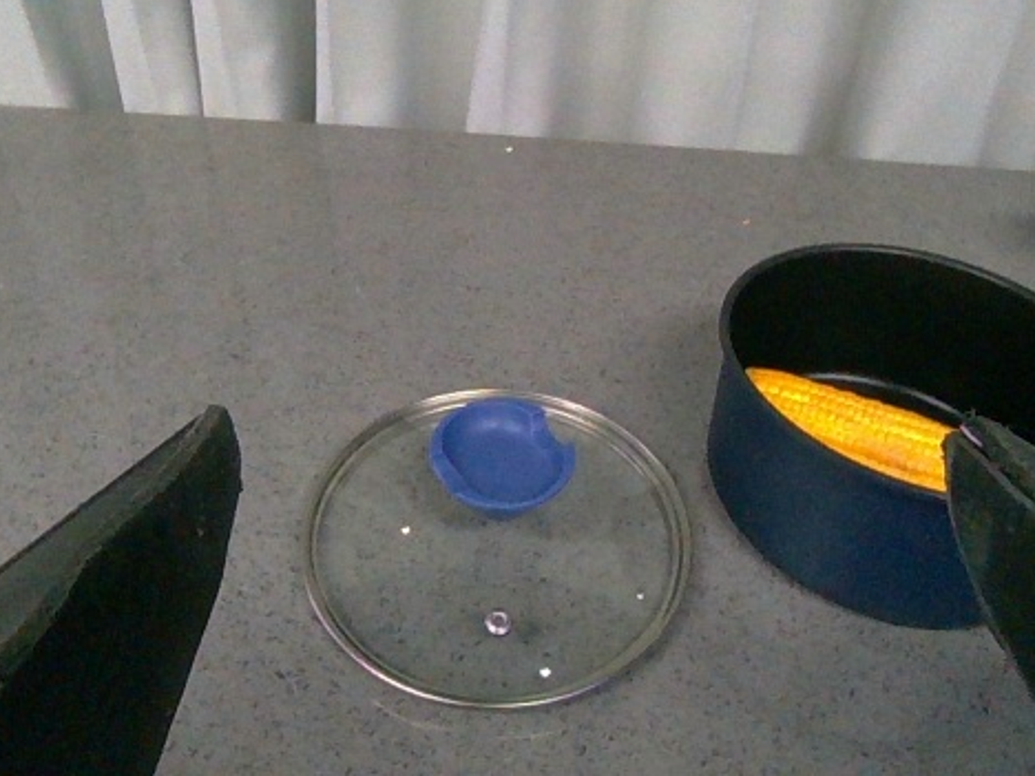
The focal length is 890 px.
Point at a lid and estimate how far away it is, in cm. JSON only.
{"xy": [467, 604], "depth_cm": 35.8}
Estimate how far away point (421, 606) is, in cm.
35.7
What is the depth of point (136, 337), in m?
0.51
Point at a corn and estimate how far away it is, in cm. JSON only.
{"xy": [894, 443], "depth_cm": 38.1}
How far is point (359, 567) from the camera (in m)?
0.37
